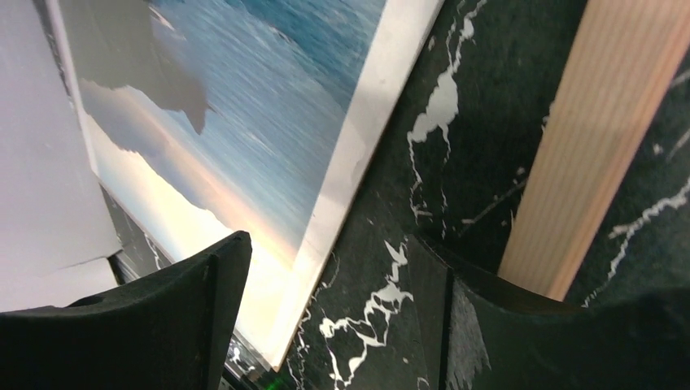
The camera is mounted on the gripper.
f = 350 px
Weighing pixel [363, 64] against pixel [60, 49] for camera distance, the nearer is pixel [363, 64].
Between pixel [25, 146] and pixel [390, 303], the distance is 17.4 in.
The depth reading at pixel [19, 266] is 16.9 in.
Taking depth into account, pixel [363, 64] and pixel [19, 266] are 20.6 in apart.
